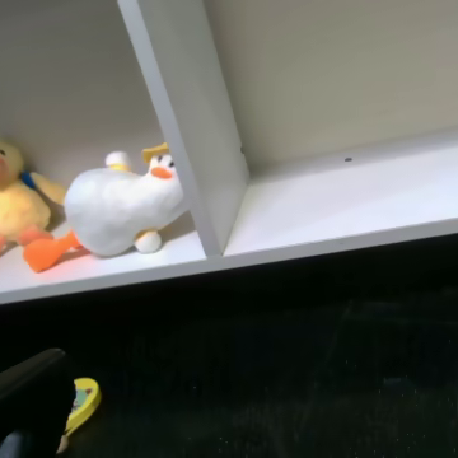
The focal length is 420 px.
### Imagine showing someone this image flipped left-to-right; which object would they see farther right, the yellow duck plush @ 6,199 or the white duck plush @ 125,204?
The yellow duck plush

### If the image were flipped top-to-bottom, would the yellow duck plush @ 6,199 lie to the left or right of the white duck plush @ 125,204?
Left

